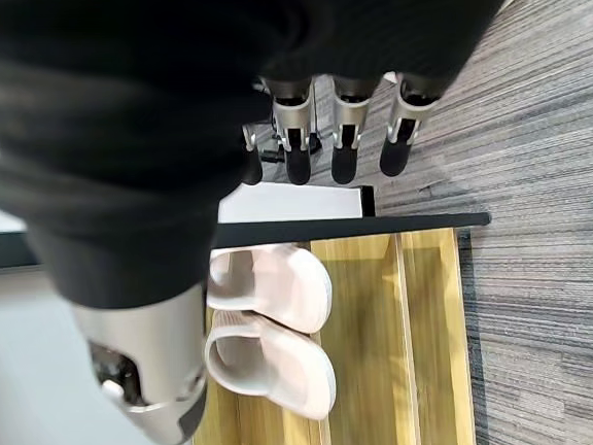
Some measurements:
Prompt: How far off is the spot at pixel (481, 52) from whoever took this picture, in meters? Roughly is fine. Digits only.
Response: 0.63

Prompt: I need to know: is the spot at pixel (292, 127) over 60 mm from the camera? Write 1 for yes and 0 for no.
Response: 1

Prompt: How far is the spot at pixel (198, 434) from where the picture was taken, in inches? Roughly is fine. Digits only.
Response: 18

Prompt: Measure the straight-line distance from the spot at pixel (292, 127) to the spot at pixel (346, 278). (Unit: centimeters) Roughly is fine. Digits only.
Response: 42

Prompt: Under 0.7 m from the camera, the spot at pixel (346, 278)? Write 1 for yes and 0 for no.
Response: 1

